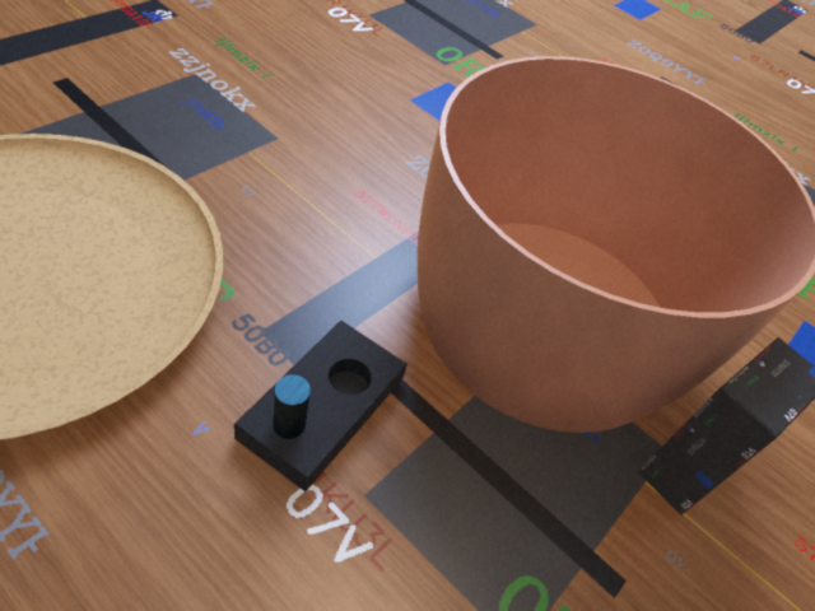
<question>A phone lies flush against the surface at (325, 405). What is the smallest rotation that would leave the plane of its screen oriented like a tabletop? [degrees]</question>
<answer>0°</answer>
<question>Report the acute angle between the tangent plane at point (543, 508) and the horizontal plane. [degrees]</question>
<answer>0°</answer>
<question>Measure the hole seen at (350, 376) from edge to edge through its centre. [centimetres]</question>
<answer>2.2 cm</answer>
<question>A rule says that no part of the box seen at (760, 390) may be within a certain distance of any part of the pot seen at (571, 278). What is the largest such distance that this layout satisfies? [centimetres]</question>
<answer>0.7 cm</answer>
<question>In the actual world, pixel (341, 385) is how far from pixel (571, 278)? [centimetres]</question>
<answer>14.0 cm</answer>
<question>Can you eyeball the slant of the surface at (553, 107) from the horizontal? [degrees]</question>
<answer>89°</answer>
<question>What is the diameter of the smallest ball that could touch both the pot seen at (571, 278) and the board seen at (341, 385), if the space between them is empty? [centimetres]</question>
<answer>2.1 cm</answer>
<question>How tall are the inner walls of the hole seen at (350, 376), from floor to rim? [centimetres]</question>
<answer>1.2 cm</answer>
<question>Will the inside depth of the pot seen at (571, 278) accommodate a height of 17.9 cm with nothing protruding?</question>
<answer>no</answer>
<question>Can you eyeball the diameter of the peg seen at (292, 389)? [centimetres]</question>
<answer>1.5 cm</answer>
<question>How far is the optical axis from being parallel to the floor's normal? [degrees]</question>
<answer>41°</answer>
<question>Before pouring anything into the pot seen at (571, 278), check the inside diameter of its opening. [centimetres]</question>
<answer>18.1 cm</answer>
